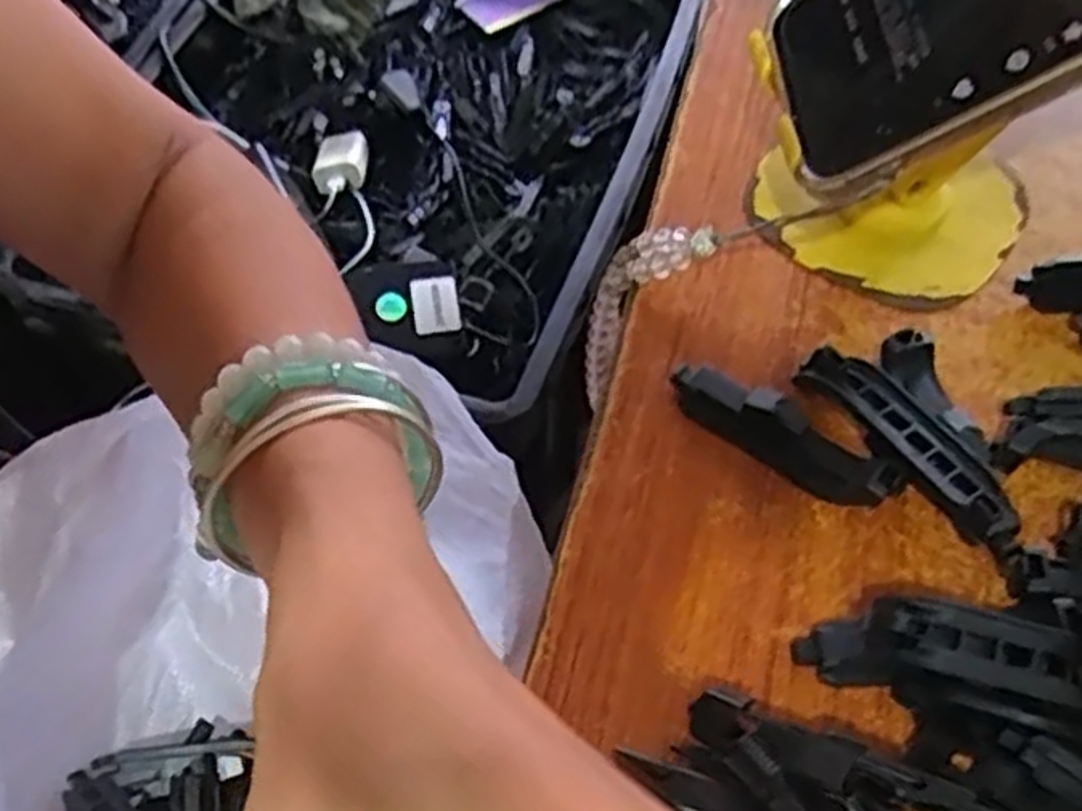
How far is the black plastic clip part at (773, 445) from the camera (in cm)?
30.0
